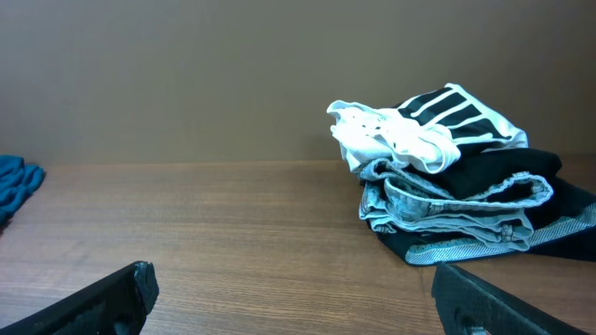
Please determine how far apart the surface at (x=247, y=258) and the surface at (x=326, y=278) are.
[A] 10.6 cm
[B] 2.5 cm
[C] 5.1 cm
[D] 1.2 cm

[A] 10.6 cm

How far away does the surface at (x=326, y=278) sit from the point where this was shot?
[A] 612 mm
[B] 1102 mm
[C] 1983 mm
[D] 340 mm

[D] 340 mm

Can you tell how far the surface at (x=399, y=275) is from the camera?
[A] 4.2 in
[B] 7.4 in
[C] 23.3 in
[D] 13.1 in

[D] 13.1 in

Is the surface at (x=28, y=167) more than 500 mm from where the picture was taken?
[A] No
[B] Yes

[B] Yes

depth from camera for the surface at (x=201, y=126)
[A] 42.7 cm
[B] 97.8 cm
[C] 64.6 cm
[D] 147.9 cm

[C] 64.6 cm

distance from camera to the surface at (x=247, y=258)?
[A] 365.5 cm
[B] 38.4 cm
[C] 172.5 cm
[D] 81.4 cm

[B] 38.4 cm

